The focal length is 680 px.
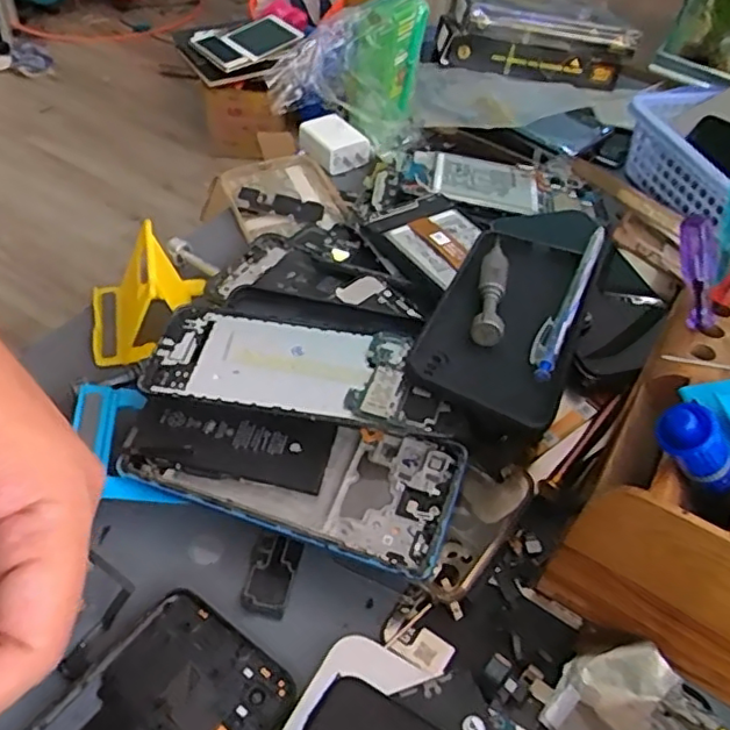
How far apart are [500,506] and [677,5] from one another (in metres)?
0.793

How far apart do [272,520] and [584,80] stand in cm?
54.8

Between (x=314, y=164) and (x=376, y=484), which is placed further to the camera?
(x=314, y=164)

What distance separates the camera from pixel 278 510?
0.329 metres

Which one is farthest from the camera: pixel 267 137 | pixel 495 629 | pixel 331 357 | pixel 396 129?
pixel 267 137

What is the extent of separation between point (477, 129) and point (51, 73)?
1911 millimetres

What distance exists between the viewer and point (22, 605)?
0.190m

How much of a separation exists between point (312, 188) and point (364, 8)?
142 mm

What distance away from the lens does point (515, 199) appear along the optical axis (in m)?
0.515

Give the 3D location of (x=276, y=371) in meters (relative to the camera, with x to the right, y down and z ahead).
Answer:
(-0.046, 0.003, 0.356)

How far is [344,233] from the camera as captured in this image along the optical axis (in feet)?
1.598

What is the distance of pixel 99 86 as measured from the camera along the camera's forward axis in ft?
7.188

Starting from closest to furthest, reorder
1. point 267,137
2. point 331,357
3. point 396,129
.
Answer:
point 331,357
point 396,129
point 267,137

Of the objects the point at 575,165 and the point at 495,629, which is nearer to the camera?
the point at 495,629

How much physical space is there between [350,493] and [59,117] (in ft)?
6.743

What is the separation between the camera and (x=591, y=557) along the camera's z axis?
0.980 feet

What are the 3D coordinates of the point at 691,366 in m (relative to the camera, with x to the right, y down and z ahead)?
(0.146, 0.001, 0.305)

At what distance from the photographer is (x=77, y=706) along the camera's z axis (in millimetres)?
279

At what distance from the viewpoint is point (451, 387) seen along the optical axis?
13.36 inches

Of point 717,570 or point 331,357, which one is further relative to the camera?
point 331,357

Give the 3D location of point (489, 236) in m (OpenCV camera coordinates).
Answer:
(0.083, -0.085, 0.452)

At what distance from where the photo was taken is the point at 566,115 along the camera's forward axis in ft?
2.068

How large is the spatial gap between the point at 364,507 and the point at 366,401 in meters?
0.052
